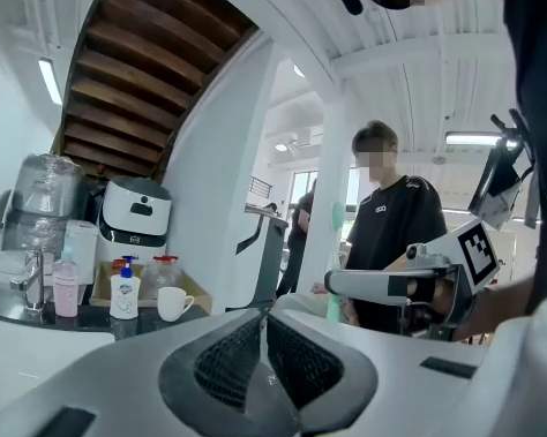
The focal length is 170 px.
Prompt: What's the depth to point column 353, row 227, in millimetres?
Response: 925 millimetres or so.

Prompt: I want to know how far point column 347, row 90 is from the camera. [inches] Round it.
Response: Its depth is about 61 inches.

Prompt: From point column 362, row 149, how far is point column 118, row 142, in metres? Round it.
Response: Approximately 2.32 metres.

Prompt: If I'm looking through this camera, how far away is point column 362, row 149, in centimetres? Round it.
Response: It's roughly 79 centimetres from the lens.

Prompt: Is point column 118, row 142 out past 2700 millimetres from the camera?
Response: no

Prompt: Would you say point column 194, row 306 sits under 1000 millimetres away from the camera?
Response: yes

